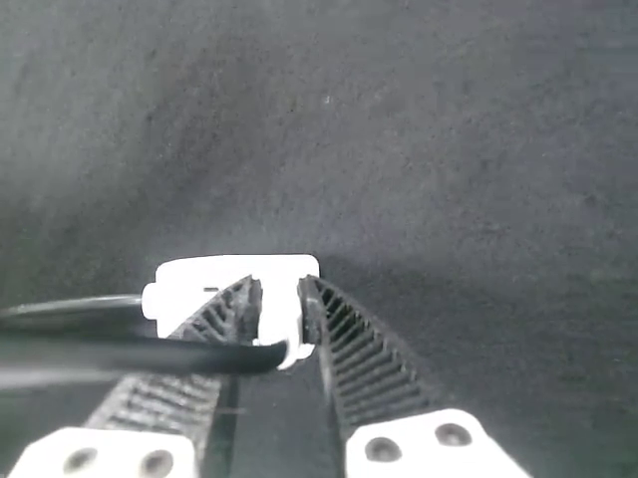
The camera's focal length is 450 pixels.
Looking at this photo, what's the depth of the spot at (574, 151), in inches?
I'd say 5.1 inches.
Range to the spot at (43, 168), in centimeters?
The camera is 16.8 centimeters from the spot at (43, 168).
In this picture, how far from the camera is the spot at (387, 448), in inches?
3.0 inches.
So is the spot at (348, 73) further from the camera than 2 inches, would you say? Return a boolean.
true
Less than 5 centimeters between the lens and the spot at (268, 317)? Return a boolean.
false
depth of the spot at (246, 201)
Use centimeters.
The depth is 15.1 centimeters.
